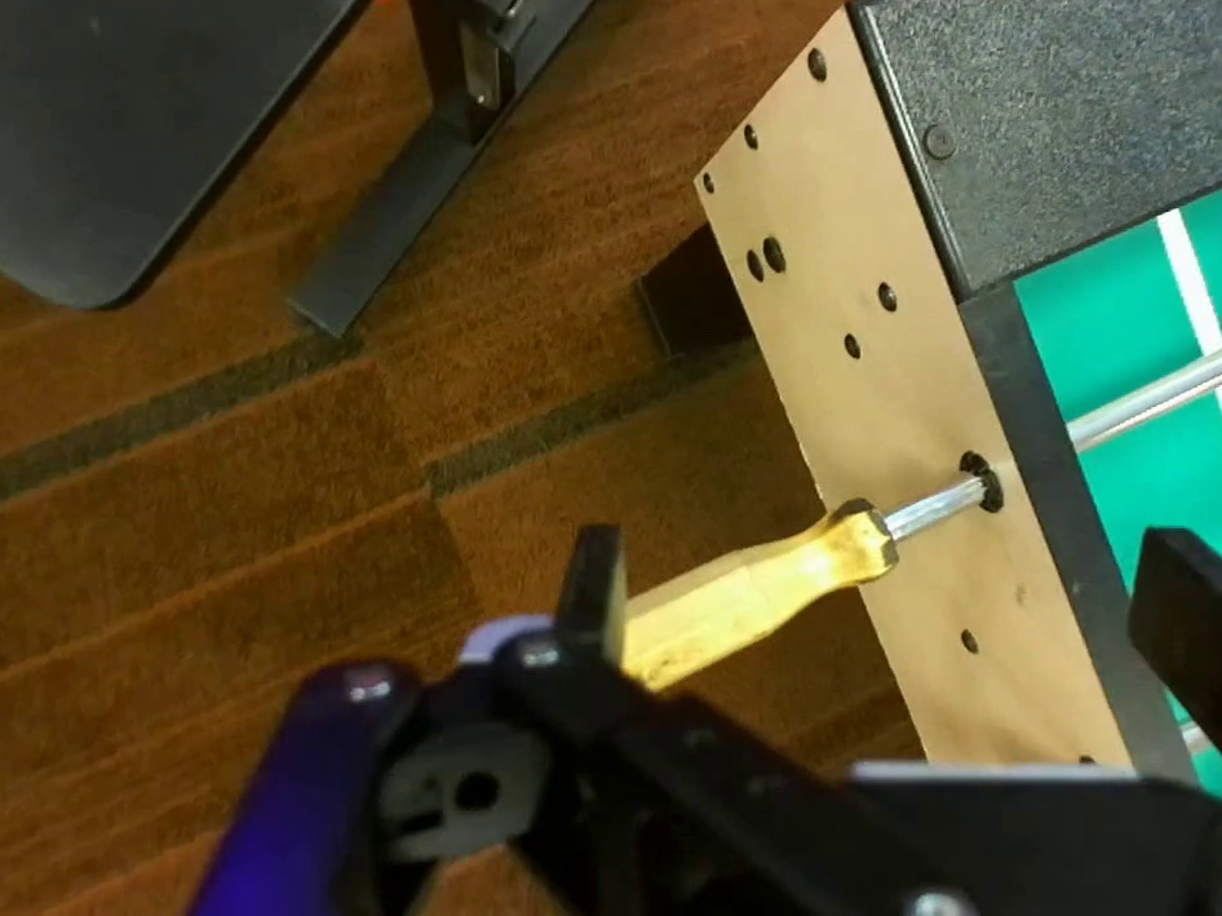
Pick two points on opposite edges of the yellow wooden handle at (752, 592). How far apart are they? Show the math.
Physical size ≈ 3.4 cm
Edges: (734, 553), (771, 631)
Size in pixels = sqrt((771 - 734)^2 + (631 - 553)^2) = 86 px
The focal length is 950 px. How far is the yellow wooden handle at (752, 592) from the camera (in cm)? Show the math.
Depth = focal length * physical size / size in pixels = 950 * 3.4 / 86 = 37.6 cm
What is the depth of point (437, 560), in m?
1.235
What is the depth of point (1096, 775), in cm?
9.8
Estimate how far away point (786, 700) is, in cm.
134.3
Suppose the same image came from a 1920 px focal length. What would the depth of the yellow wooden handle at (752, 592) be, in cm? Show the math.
Depth = focal length * physical size / size in pixels = 1920 * 3.4 / 86 = 75.9 cm
